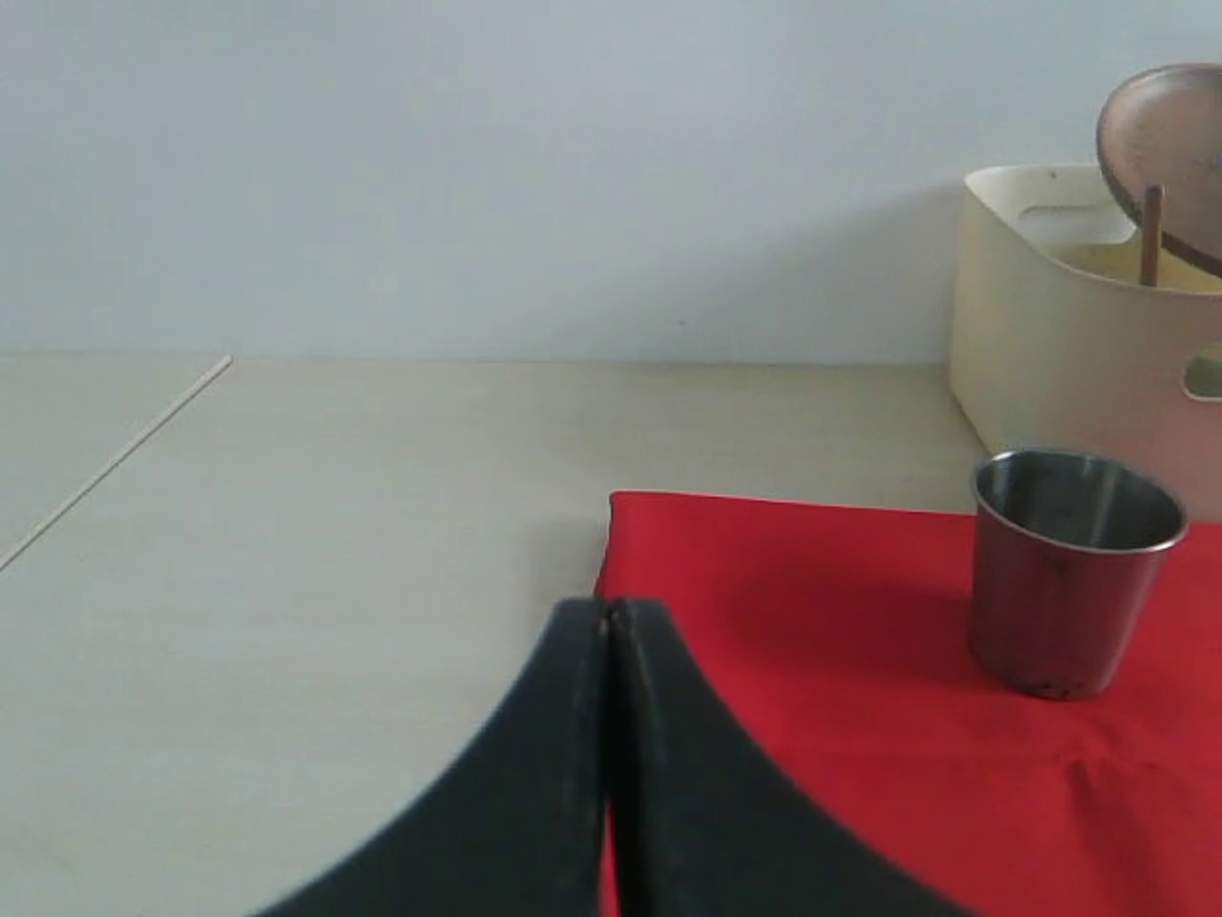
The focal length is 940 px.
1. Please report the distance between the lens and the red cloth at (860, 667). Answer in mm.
Close to 380mm.
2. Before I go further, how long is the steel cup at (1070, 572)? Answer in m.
I'd guess 0.094m.
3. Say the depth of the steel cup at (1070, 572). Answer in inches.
Its depth is about 13.2in.
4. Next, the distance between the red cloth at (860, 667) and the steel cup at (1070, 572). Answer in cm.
Close to 8.9cm.
